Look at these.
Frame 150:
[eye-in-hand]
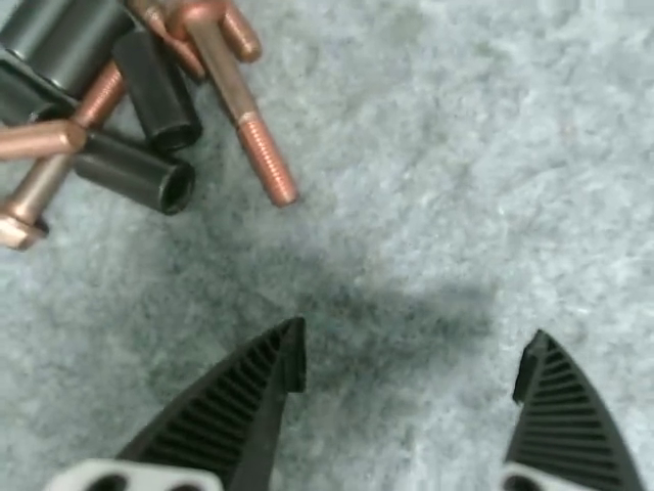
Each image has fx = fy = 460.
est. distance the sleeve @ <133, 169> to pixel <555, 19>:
14 centimetres
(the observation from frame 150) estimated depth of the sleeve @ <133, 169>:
14 centimetres
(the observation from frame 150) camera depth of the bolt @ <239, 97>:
15 centimetres
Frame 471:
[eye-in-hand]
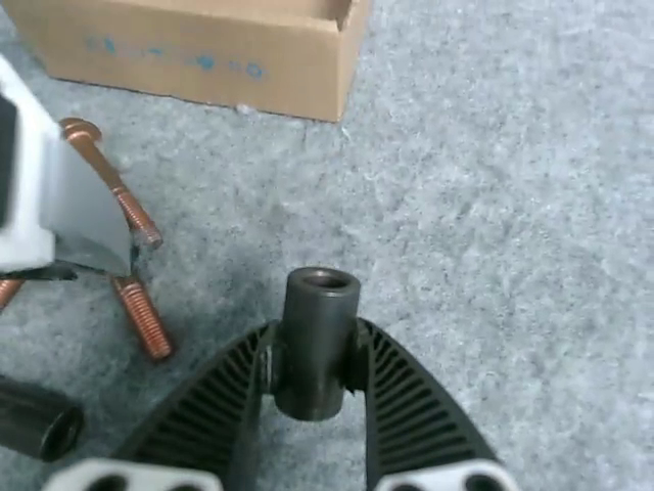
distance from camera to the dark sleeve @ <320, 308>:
11 centimetres
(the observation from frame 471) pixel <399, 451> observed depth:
8 centimetres
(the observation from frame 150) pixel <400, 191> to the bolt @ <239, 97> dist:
6 centimetres
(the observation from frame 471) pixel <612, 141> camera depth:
21 centimetres
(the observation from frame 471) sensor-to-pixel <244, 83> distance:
21 centimetres
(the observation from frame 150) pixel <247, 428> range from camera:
9 centimetres
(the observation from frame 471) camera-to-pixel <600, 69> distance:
24 centimetres
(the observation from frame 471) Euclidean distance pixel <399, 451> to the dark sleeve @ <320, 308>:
4 centimetres
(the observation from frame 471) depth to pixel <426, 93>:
23 centimetres
